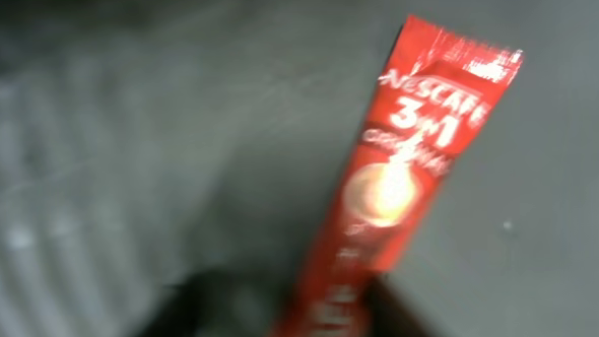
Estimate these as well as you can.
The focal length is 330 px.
What's the 3D distance the surface at <423, 157> to the surface at <169, 206>?
Options: 7.7 cm | 4.7 cm

7.7 cm

Distance from the surface at <326, 14> to the surface at <425, 211>?
Options: 19.6 cm | 6.8 cm | 33.3 cm | 11.6 cm

6.8 cm

Give the depth of the surface at <423, 157> relative to the camera.
Options: 14.9 cm | 9.7 cm

9.7 cm

